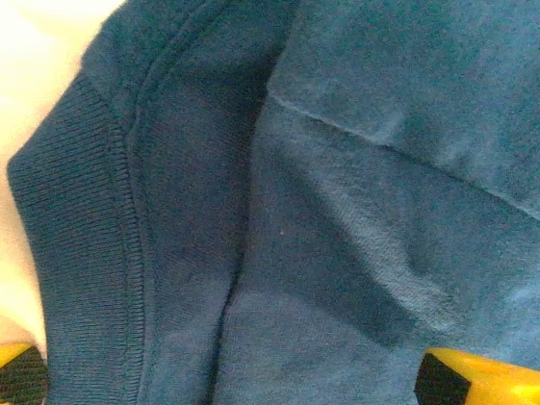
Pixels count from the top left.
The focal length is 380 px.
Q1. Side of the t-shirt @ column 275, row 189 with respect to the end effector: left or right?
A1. Right

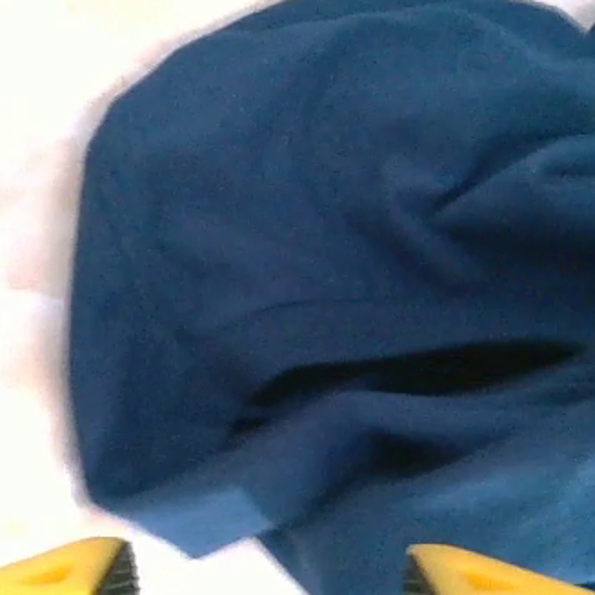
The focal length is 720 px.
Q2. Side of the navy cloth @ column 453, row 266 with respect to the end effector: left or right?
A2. Right

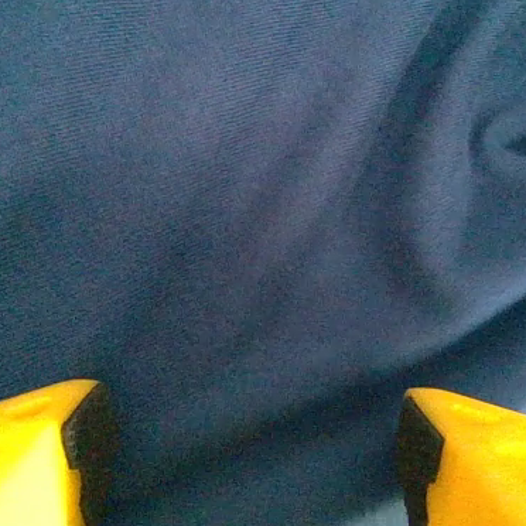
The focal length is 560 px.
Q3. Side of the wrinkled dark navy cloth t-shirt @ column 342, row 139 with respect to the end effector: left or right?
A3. Right

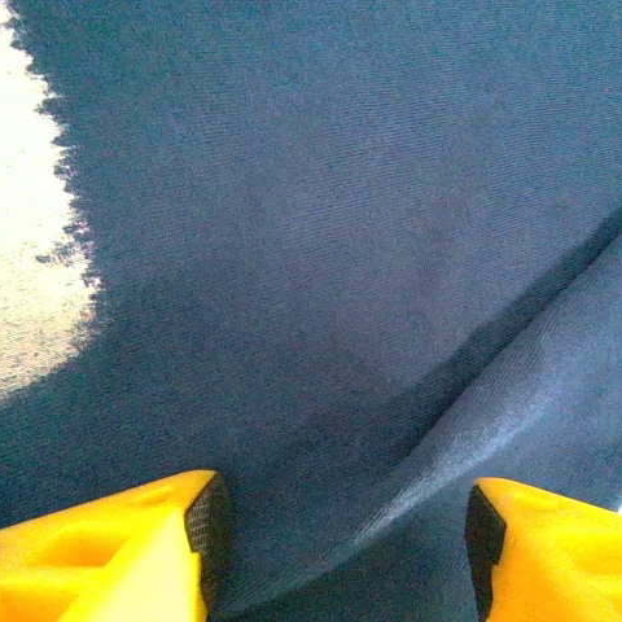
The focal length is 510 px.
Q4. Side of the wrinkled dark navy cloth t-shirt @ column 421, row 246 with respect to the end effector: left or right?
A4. Right

